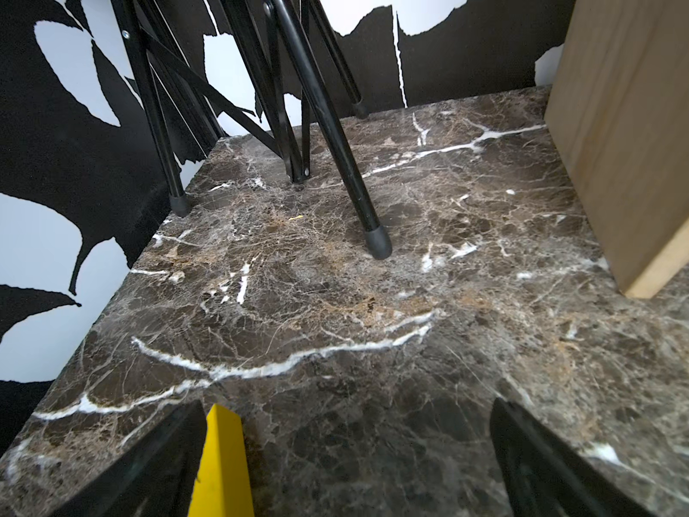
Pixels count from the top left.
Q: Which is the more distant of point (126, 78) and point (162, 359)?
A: point (126, 78)
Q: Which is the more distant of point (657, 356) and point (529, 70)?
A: point (529, 70)
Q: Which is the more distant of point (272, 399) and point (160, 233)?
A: point (160, 233)
